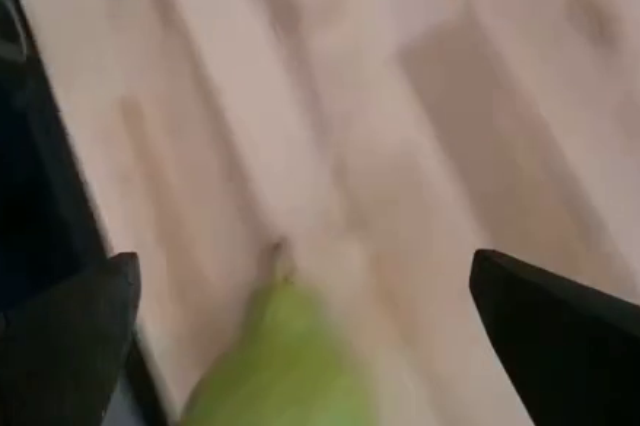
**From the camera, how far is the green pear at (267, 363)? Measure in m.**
0.233 m.

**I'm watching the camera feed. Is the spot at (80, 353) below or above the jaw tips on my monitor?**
Below.

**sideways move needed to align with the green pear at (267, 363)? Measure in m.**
Left 0.012 m.

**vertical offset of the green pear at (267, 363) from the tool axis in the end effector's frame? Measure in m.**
Down 0.107 m.

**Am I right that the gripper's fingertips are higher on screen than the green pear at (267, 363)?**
Yes.

